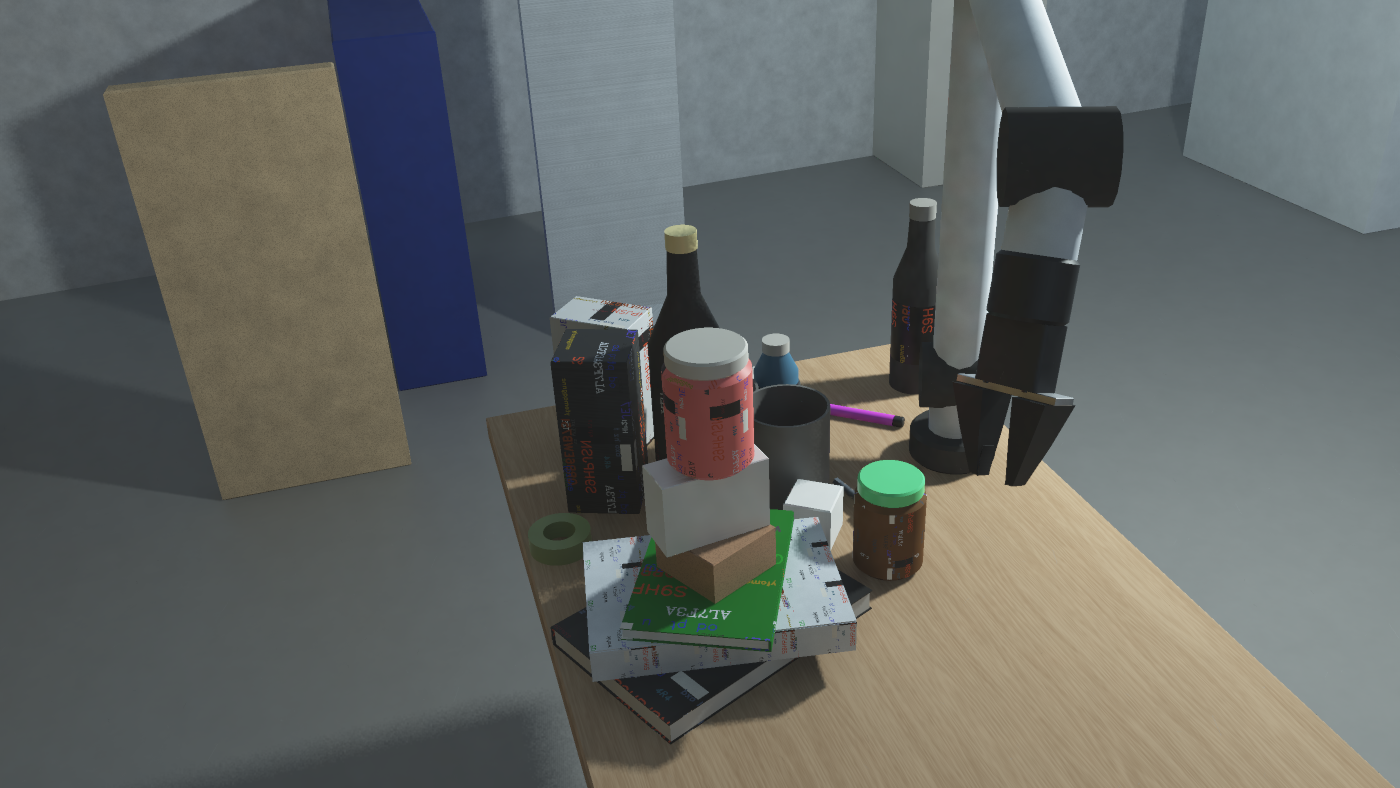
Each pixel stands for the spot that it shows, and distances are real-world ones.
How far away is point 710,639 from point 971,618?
0.25 m

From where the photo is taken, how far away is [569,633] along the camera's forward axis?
1.00 meters

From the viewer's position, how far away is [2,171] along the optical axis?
3.18 meters

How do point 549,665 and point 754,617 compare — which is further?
point 549,665

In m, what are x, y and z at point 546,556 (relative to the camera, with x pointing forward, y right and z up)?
(1.117, -0.149, -0.158)

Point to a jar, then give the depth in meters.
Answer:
(889,520), 1.037 meters

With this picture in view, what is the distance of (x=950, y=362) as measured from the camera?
1185 mm

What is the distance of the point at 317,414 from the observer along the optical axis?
2.33m

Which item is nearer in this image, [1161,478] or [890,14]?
[1161,478]

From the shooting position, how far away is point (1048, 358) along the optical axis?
824 mm

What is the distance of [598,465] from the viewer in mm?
1165

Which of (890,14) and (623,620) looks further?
(890,14)

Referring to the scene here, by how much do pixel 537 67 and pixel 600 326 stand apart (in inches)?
61.79

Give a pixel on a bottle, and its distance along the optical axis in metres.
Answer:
(914,297), 1.323 metres

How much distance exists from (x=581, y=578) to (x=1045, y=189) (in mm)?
562

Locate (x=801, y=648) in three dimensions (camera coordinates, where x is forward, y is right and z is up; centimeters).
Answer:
(95.8, 8.4, -21.1)

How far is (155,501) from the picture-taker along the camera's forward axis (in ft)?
7.75

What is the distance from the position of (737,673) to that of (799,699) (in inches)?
2.18

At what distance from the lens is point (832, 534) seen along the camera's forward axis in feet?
3.67
